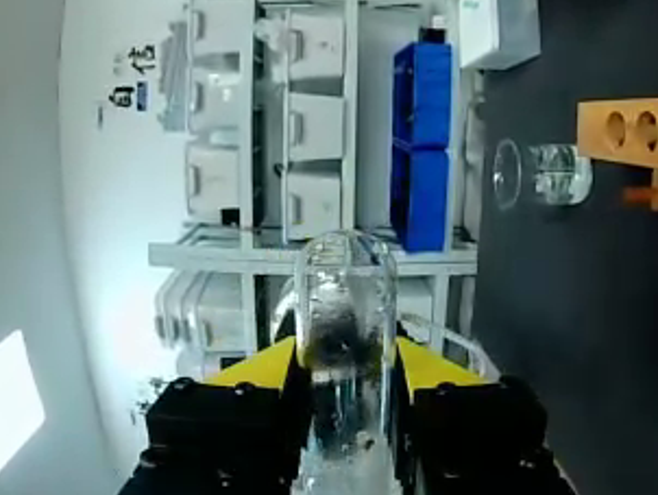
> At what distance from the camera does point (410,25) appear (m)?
Point (410,25) has a depth from the camera of 2.137 m.
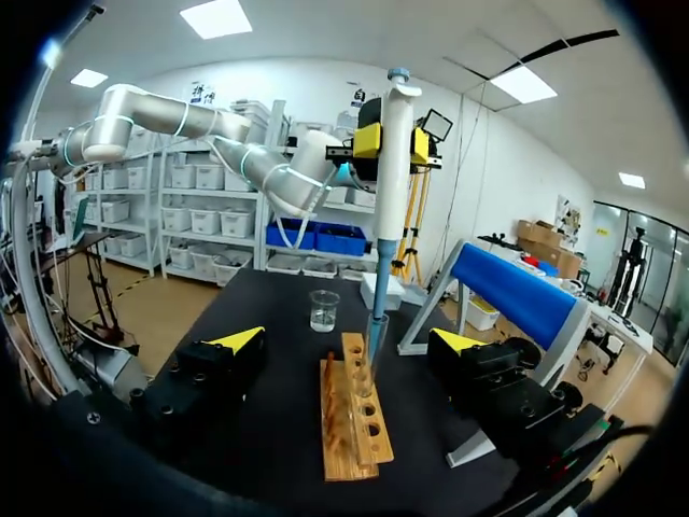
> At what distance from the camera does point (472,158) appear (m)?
Point (472,158) has a depth from the camera of 2.400 m.
